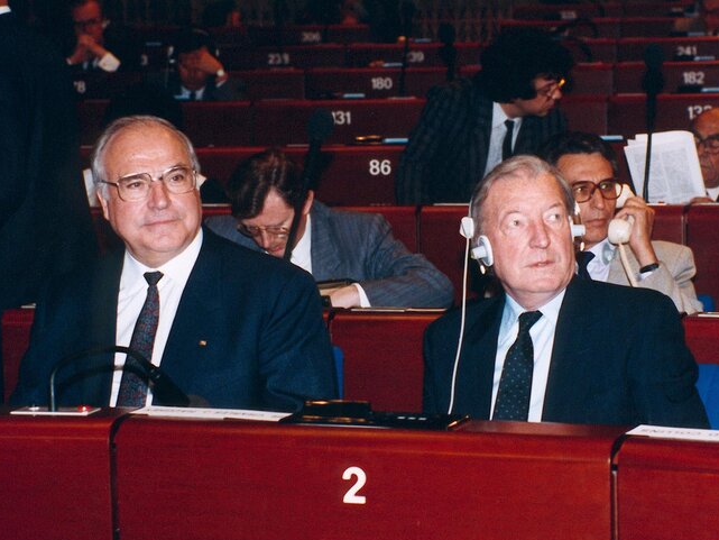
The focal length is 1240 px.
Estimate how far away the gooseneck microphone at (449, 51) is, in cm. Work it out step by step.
Edges: (446, 22), (450, 81)
Actual size across the view ~ 35.9 cm
Apparent size = sqrt((450 - 446)**2 + (81 - 22)**2) = 59 px
Depth = focal length * actual size / apparent size = 1240 * 35.9 / 59 = 754.5 cm
